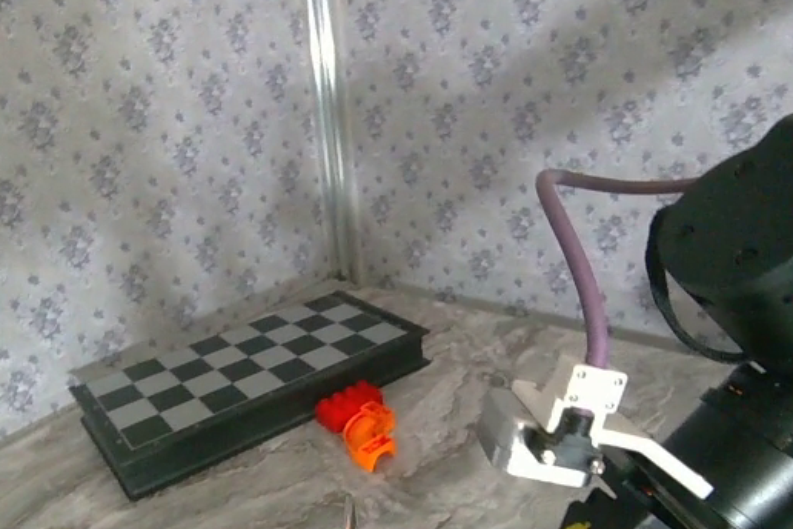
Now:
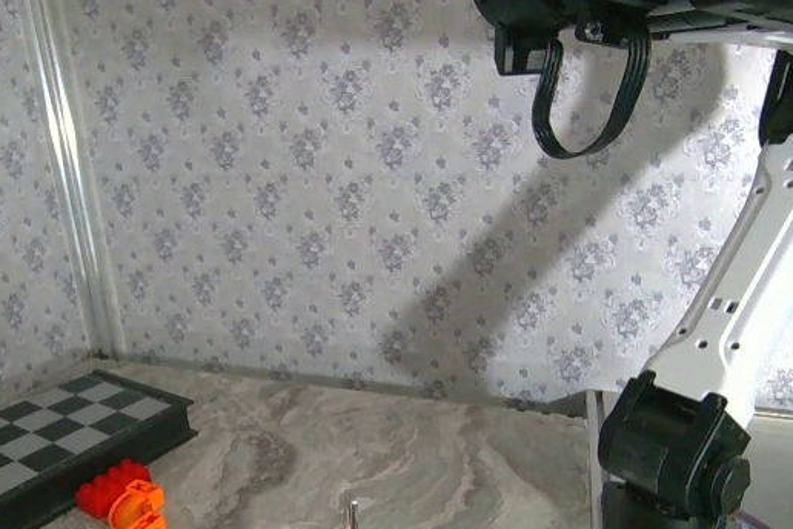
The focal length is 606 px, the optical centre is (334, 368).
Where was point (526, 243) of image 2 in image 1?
out of view
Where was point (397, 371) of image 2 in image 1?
[652, 319]
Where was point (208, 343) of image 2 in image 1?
[444, 272]
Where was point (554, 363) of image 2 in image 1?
out of view
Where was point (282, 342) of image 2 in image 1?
[522, 276]
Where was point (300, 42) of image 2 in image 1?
out of view
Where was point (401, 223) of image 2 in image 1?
[686, 148]
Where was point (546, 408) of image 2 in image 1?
out of view
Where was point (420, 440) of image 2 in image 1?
[675, 400]
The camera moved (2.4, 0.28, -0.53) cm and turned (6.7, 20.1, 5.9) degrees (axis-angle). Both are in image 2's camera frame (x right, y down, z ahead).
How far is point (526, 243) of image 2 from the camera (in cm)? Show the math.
In image 1: out of view, so can't triangulate
Depth by eye ≈ 71.7 cm
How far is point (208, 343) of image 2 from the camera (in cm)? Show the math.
In image 1: (444, 272)
Lens distortion: small
Corrected for the turn = (444, 272) rotated by (-6.7, -20.1, -5.9) degrees = (223, 345)
Shift in x = 223 - 208 = 15 px
Pixels from centre = 223 - 334 = -111 px
Depth = (focal length · move right - pixels from centre · move ahead) / shift = (606 · 2.4 - (-111) · (-0.53)) / 15 = (1454.4 - 58.83) / 15 = 1395.57 / 15 = 93.0 cm
